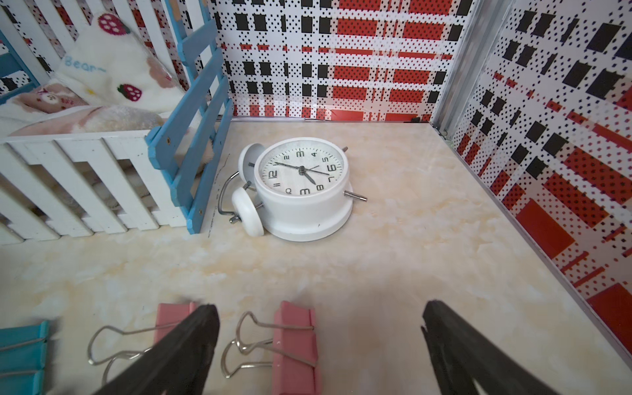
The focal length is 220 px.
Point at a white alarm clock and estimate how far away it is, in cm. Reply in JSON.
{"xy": [297, 171], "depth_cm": 24.1}
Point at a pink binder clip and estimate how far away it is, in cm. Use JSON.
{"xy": [295, 359], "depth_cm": 15.3}
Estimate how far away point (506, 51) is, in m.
0.34
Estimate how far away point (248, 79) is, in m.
0.41
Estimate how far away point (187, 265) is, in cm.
21.0
